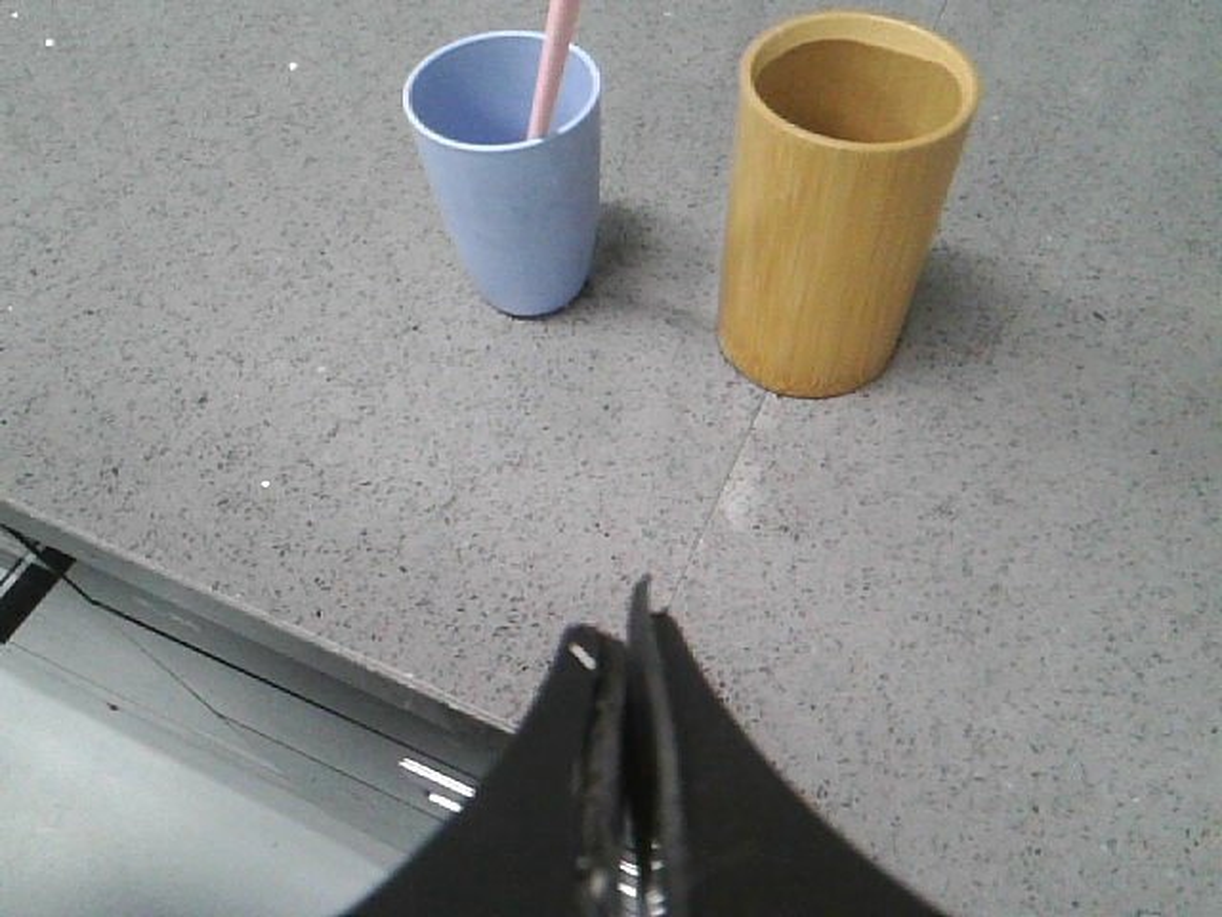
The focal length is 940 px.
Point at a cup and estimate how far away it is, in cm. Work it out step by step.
Position in the image: (516, 195)
Edges: (426, 173), (598, 173)
Span in pixels = 598 - 426 = 172 px
Real span ≈ 7.0 cm
Distance = focal length * real span / span in pixels = 940 * 7.0 / 172 = 38.3 cm
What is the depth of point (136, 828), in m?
1.054
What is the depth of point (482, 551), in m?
0.374
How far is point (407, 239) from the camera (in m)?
0.481
